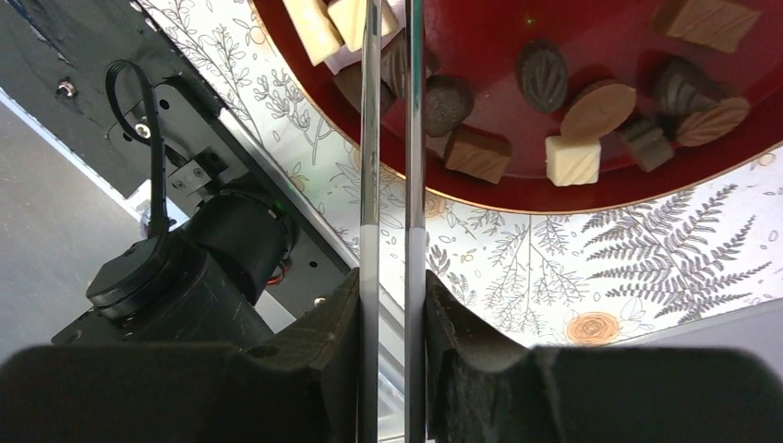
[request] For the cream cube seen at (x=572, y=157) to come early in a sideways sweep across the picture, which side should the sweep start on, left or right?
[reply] Right
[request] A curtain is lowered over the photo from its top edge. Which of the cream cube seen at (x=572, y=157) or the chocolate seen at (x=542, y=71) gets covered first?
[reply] The chocolate
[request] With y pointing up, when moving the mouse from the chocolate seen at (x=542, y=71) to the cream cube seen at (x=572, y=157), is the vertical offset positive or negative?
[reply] Negative
